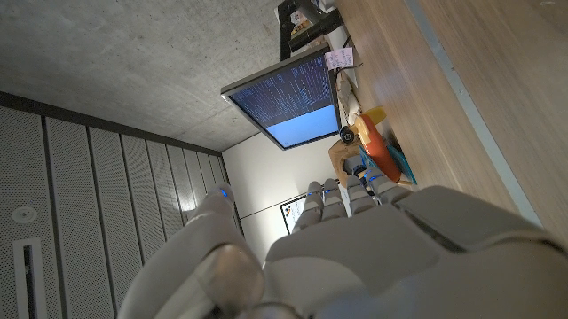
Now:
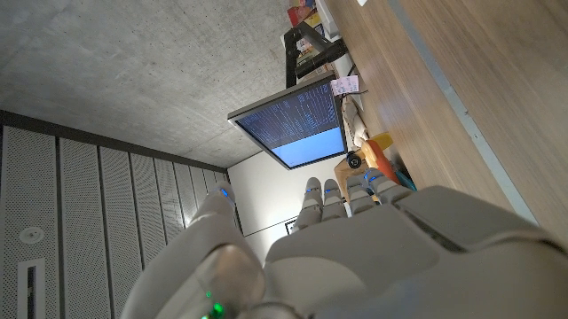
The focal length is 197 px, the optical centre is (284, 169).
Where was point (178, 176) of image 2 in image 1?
[172, 159]
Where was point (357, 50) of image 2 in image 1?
[352, 22]
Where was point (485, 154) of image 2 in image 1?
[468, 109]
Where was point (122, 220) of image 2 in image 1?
[116, 201]
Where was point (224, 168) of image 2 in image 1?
[219, 152]
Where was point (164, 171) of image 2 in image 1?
[157, 153]
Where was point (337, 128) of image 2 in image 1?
[331, 106]
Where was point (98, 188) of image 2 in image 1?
[90, 169]
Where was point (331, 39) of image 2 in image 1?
[326, 10]
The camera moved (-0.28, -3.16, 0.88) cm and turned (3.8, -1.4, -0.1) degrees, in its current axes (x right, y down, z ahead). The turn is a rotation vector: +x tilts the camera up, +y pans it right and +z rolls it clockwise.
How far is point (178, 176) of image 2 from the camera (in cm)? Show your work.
Match in image 1: (172, 159)
Lens distortion: small
With the camera's turn undone = (172, 159) rotated by (-3.8, 1.4, 0.1) degrees = (178, 172)
Parallax in y = 172 − 176 = -4 px, too small to triangulate
Depth ≈ 190.2 cm
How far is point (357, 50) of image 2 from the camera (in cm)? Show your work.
Match in image 1: (352, 22)
Lens distortion: small, but non-square pixels can throw off triangulation
Depth ≈ 48.2 cm
